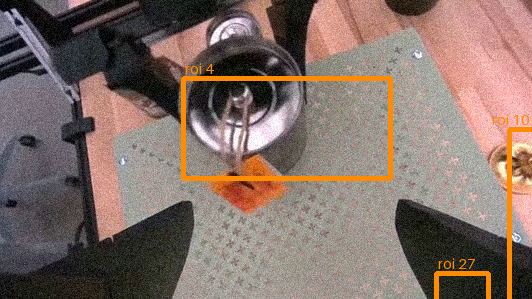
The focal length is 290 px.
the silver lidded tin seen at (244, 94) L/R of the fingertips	Left
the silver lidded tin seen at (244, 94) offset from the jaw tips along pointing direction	7 centimetres
